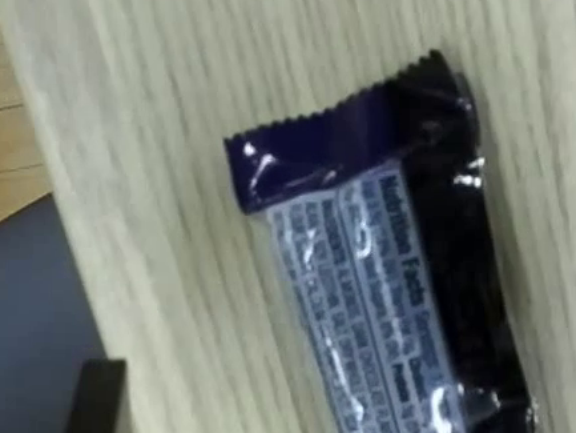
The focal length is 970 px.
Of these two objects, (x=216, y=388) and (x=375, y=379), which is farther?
(x=216, y=388)

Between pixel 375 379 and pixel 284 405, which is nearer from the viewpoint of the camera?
pixel 375 379

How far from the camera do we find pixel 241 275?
192 mm

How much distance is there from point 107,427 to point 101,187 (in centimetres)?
6.8

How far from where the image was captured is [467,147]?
0.17 m

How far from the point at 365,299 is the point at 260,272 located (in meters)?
0.03

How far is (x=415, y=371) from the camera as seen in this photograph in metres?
0.18

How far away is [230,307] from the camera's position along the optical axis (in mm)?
194

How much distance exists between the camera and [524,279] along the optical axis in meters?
0.19

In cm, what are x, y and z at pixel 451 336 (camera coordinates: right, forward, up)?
(2.9, 17.6, -2.2)

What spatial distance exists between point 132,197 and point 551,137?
80mm

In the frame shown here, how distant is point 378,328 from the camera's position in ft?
0.57

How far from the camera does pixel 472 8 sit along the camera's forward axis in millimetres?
182

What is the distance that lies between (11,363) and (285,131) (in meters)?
0.36

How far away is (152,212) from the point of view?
0.19m

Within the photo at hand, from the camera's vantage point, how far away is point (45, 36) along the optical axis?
182 millimetres

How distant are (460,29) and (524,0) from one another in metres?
0.01

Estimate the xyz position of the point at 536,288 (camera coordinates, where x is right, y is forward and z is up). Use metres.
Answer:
(0.048, 0.194, -0.014)

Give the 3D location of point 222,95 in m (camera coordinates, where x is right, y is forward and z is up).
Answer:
(-0.013, 0.185, 0.023)

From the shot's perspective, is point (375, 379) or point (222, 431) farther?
point (222, 431)

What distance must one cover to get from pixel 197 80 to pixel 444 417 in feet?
0.25
